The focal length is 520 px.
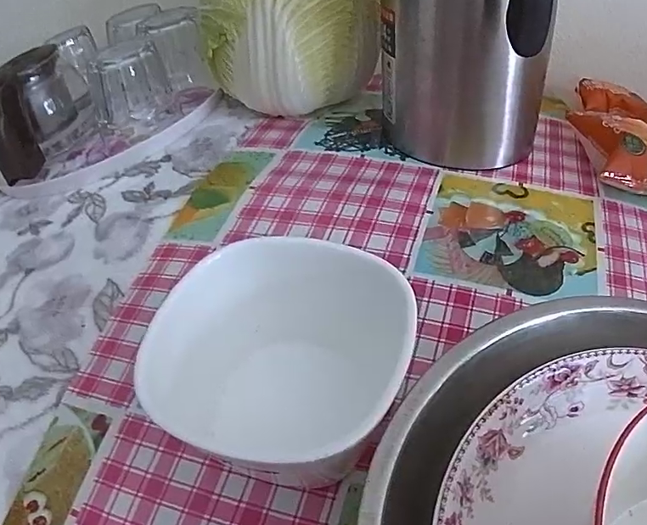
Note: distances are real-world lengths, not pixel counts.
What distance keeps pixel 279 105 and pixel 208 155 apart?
73 millimetres

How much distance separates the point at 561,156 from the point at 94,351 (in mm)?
382

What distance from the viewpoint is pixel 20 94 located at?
1.388ft

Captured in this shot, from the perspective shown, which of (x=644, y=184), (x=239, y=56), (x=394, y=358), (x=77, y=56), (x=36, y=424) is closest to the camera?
(x=394, y=358)

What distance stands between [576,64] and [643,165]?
19.8cm

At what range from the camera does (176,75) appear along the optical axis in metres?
0.469

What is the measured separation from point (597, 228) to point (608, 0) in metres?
0.278

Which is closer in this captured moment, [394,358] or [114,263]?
[394,358]

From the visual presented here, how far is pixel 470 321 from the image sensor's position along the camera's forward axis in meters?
0.282

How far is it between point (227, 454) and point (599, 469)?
0.490 ft

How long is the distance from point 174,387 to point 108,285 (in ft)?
0.500

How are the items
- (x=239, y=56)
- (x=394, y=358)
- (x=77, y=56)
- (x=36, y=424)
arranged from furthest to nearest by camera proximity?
(x=77, y=56) > (x=239, y=56) > (x=36, y=424) > (x=394, y=358)

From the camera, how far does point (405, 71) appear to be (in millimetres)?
366

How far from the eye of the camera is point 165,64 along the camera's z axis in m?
0.450

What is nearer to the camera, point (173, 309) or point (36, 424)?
point (173, 309)

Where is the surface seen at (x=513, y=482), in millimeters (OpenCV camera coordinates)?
(73, 82, 177)

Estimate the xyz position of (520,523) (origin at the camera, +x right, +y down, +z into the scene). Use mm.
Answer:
(74, 95, 167)

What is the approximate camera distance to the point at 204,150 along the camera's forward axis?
1.461ft

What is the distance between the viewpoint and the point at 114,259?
13.93 inches

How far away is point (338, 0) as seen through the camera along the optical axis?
0.368 m

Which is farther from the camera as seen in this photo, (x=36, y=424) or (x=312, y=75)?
(x=312, y=75)

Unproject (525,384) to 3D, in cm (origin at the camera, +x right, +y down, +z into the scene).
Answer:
(7.8, 4.5, 18.7)

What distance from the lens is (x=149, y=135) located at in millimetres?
457
